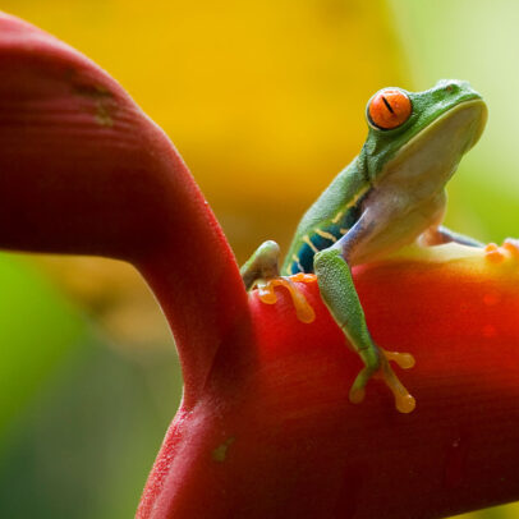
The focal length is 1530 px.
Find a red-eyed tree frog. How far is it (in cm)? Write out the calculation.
Pixel: (382, 216)
Endpoints: (308, 321), (459, 81)
Size in the image = √((459 − 308)² + (321 − 81)²) = 284 px
Physical size ≈ 4.2 cm
Distance from the camera = focal length × physical size ÷ size in the image = 1530 × 4.2 ÷ 284 = 22.6 cm
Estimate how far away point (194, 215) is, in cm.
15.5
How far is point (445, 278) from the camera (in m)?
0.175
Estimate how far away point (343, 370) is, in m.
0.164
